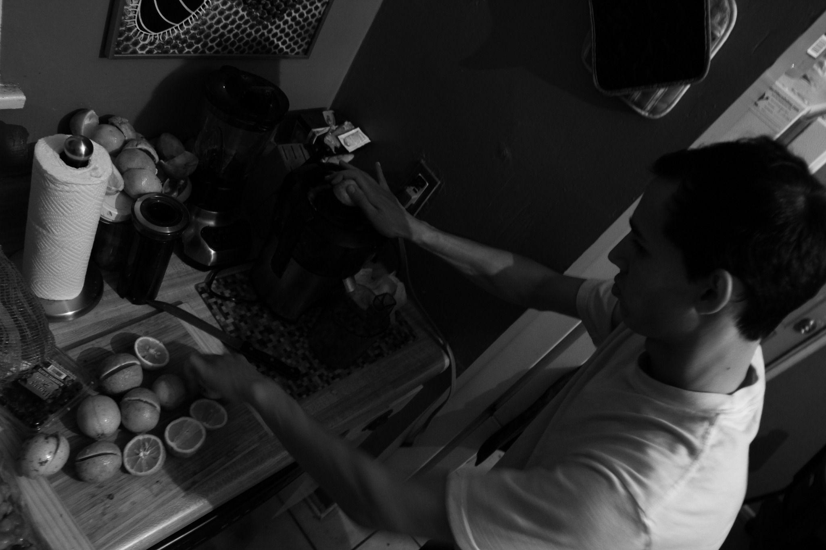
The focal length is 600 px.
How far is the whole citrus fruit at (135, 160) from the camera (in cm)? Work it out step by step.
Opposite edges: (113, 162), (155, 162)
Physical span ≈ 8.0 cm
Span in the image = 155 - 113 = 42 px
Depth = focal length * physical span / span in the image = 600 * 8.0 / 42 = 114.3 cm
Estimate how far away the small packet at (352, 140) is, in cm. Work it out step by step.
Opposite edges: (342, 146), (364, 133)
Physical span ≈ 6.7 cm
Span in the image = sqrt((364 - 342)^2 + (146 - 133)^2) = 26 px
Depth = focal length * physical span / span in the image = 600 * 6.7 / 26 = 154.6 cm
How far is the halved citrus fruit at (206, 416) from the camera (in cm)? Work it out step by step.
Opposite edges: (194, 401), (224, 425)
Physical span ≈ 7.0 cm
Span in the image = sqrt((224 - 194)^2 + (425 - 401)^2) = 38 px
Depth = focal length * physical span / span in the image = 600 * 7.0 / 38 = 110.5 cm
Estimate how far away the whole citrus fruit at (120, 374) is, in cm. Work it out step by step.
Opposite edges: (99, 376), (143, 376)
Physical span ≈ 7.5 cm
Span in the image = 143 - 99 = 44 px
Depth = focal length * physical span / span in the image = 600 * 7.5 / 44 = 102.3 cm
